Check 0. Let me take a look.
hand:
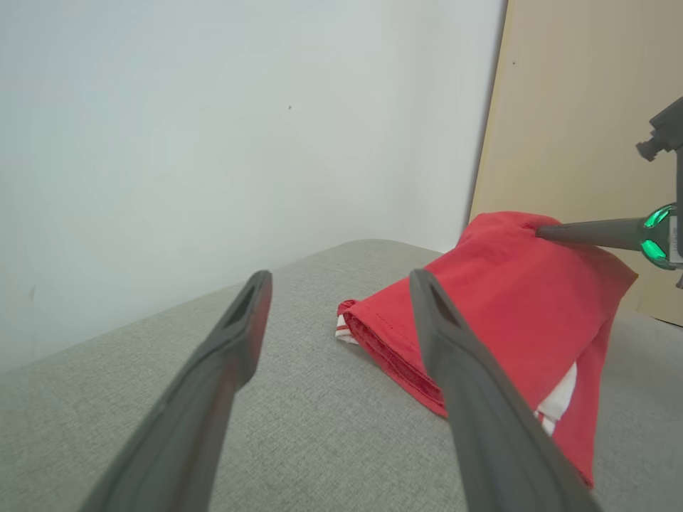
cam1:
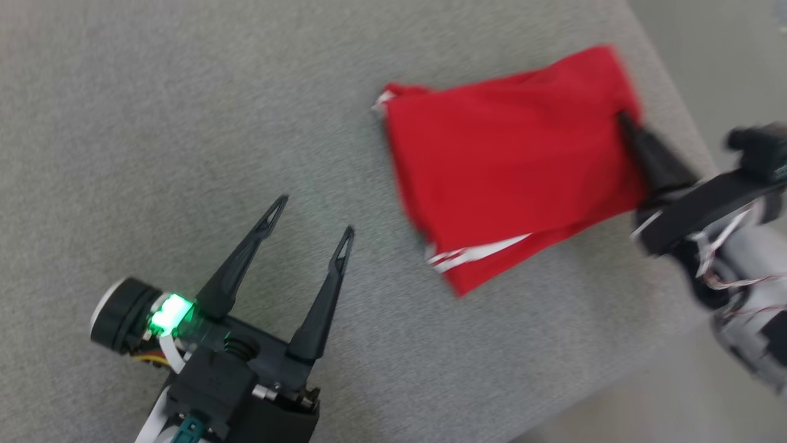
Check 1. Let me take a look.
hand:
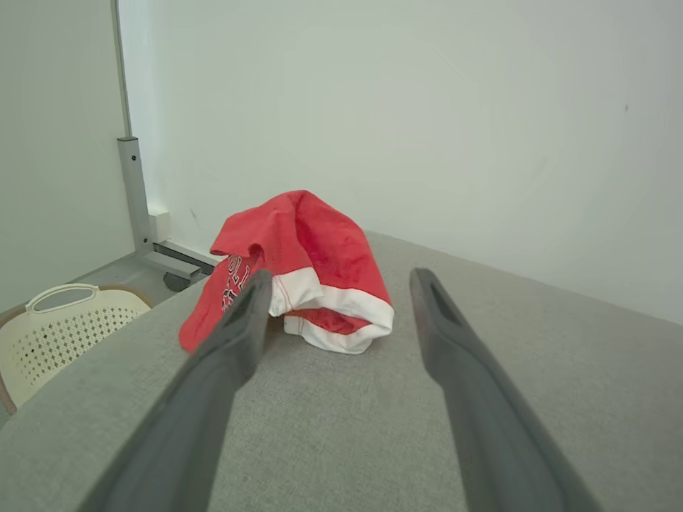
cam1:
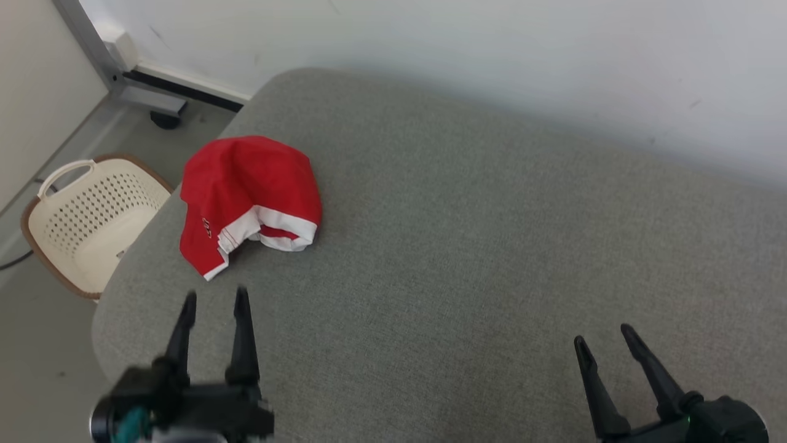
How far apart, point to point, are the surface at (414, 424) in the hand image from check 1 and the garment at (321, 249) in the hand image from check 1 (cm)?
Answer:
16.1
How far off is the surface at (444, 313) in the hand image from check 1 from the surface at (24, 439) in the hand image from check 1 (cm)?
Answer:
29.4
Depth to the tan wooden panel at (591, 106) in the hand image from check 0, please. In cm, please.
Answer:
91.2
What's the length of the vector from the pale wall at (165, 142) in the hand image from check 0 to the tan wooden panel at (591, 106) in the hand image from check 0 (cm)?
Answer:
103.0
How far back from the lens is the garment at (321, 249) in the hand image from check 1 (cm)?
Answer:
31.2
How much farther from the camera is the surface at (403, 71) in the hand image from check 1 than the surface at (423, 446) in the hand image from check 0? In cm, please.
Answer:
42.6
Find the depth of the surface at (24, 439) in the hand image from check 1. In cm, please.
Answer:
21.6
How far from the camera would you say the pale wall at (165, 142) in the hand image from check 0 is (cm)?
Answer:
43.9
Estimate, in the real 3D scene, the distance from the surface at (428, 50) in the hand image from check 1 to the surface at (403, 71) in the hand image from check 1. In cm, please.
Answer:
5.2
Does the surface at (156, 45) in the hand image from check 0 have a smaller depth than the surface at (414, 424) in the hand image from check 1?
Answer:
No.
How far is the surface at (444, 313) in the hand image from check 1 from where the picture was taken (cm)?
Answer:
9.2
